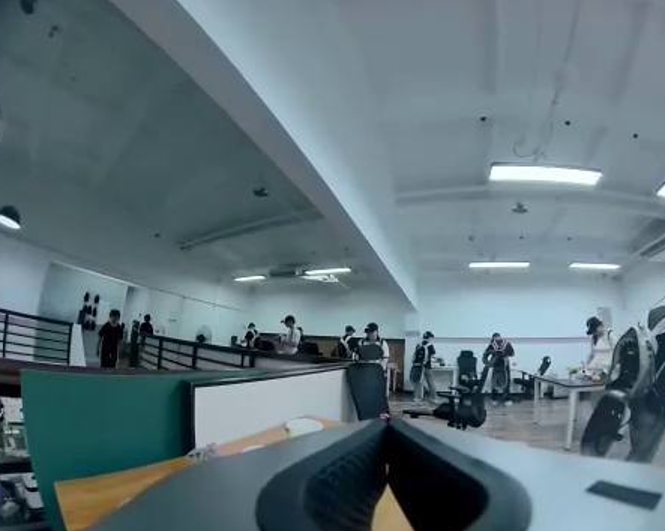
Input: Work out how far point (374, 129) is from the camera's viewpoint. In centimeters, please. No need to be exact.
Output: Looks like 270 centimeters.
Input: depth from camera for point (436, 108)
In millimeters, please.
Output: 2220 millimeters or so.
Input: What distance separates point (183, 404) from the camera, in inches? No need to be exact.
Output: Close to 21 inches.
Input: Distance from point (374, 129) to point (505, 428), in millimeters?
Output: Around 4130 millimeters.
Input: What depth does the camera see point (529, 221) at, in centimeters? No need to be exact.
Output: 336 centimeters or so.
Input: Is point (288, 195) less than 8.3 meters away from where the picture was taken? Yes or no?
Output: yes
